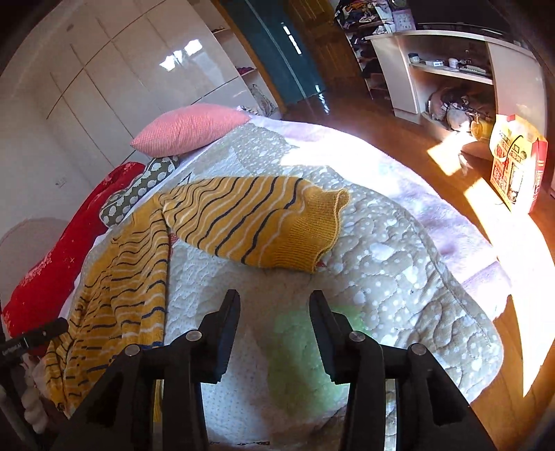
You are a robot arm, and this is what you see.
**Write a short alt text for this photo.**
A striped yellow sweater lies spread out on a bed with pillows in a sunlit bedroom.

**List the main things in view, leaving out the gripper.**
Bed, quilt, striped sweater, pillows, shopping bag, desk, cabinets

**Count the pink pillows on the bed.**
One pink pillow

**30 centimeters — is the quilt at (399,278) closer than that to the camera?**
yes

